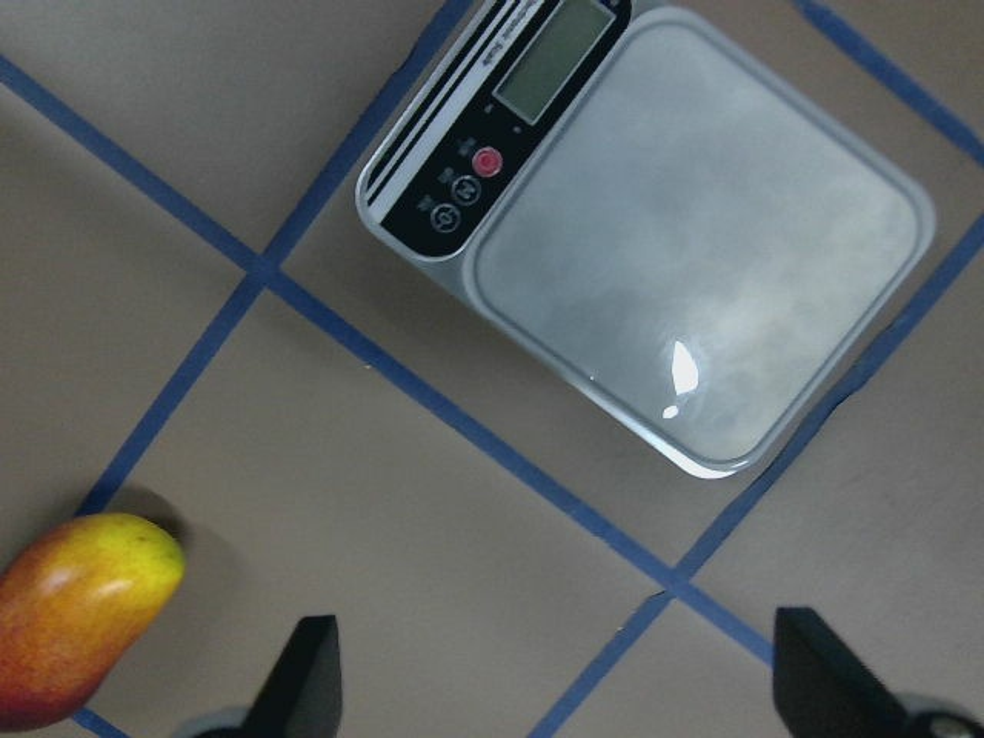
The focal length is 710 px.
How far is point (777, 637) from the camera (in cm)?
14.4
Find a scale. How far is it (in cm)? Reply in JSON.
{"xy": [600, 172], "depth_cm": 27.8}
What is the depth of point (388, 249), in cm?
31.9
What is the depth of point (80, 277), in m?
0.32
